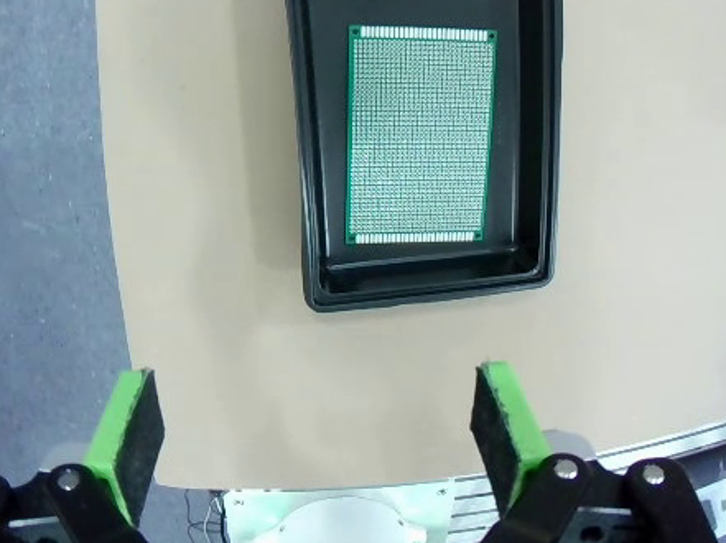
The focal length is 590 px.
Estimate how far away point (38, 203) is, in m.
1.199
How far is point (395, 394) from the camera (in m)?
0.366
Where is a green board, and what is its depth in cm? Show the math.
Location: (420, 81)
Opposite edges: (418, 242), (423, 28)
Apparent size = sqrt((423 - 418)^2 + (242 - 28)^2) = 214 px
Physical size: about 11.8 cm
Depth = focal length * physical size / apparent size = 590 * 11.8 / 214 = 32.5 cm
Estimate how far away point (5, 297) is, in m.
1.260
